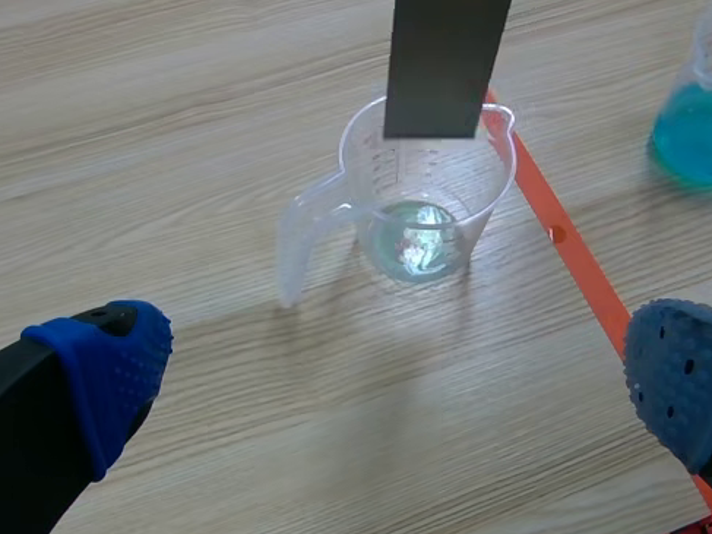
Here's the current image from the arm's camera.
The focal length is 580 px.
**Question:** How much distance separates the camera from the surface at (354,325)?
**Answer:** 353 mm

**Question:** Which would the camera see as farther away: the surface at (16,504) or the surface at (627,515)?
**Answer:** the surface at (627,515)

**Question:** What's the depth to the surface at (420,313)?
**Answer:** 356 mm

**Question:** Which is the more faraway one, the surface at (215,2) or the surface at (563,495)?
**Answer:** the surface at (215,2)

